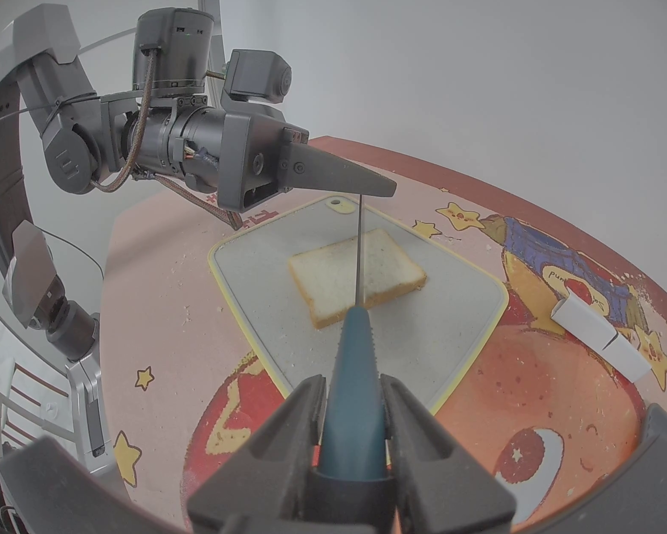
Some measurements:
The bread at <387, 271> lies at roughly 7.0 inches from the camera.
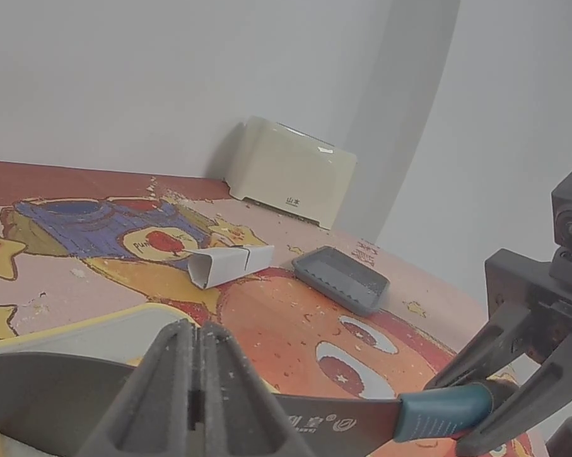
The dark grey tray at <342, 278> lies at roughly 16.0 inches from the camera.
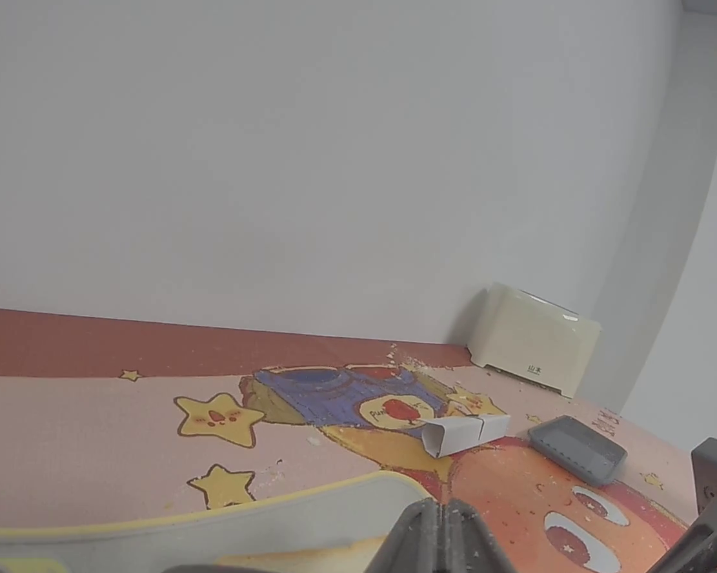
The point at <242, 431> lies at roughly 8.4 inches from the camera.
